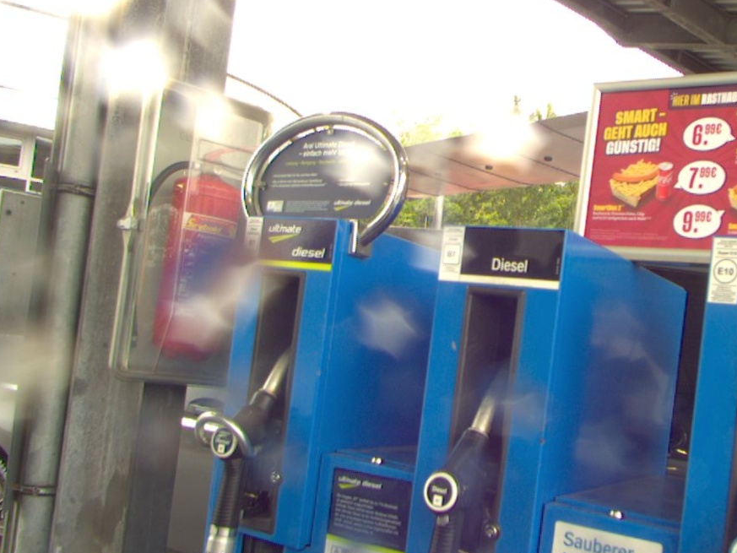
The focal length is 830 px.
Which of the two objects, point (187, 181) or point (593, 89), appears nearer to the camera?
point (593, 89)

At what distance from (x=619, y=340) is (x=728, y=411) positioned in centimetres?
100

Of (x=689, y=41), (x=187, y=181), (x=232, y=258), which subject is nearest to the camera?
(x=689, y=41)

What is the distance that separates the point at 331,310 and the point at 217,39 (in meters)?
0.97

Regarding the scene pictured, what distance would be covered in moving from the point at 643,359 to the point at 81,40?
159cm

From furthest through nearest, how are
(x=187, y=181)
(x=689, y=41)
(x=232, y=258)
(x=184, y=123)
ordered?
(x=184, y=123)
(x=187, y=181)
(x=232, y=258)
(x=689, y=41)

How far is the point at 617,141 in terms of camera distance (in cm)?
130

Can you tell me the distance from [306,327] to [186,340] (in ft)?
1.50

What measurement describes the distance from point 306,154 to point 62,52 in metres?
1.25

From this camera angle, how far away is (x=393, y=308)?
151 cm

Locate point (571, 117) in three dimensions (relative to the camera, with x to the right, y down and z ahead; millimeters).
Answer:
(330, -246, 1340)

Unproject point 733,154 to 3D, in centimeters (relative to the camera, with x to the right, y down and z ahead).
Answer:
(55, -18, 122)

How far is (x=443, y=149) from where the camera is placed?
13939 millimetres

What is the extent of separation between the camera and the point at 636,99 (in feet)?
4.10

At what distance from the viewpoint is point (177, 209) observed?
1800 mm

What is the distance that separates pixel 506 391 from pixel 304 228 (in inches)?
26.6

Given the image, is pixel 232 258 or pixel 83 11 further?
pixel 83 11

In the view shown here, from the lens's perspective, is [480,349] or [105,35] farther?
[105,35]

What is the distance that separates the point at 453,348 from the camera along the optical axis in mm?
1615

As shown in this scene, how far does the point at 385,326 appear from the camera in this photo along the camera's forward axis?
141 cm

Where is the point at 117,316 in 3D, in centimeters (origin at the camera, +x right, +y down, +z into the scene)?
(-52, 8, 181)

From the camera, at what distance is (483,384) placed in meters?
1.77

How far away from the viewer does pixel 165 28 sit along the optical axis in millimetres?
2118
